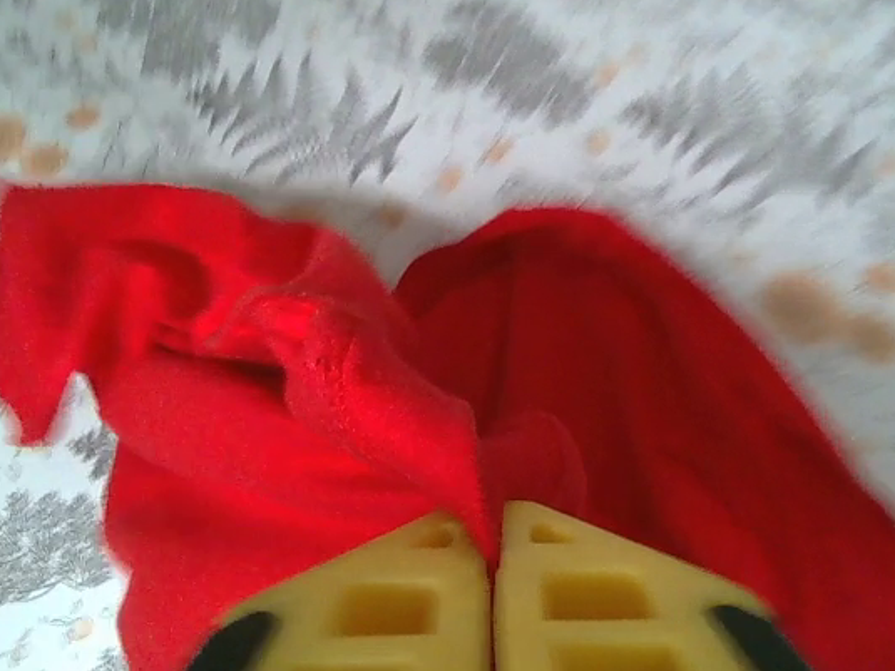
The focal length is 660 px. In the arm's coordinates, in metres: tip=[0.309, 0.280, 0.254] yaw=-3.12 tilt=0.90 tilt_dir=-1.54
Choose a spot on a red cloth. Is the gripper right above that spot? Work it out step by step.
Red cloth: at (589, 357)
Spot straight below the gripper: (496, 589)
Offset right in the picture: about 0.051 m
Offset up in the picture: about 0.109 m
Picture right, in the arm's axes = (cos(yaw), sin(yaw)) = (cos(-3.12), sin(-3.12)) = (-1.000, -0.022)
Picture up, in the arm's axes = (-sin(yaw), cos(yaw)) = (0.022, -1.000)
Move = offset right * picture right + offset up * picture up = 0.051 * (-1.000, -0.022) + 0.109 * (0.022, -1.000) = (-0.049, -0.110) m
New position = tip + move = (0.309, 0.280) + (-0.049, -0.110) = (0.260, 0.170) m
Length of the move = sqrt((-0.049)^2 + (-0.110)^2) = 0.120 m
Lined up (within 0.02 m)? 0.120 >= 0.02, so no
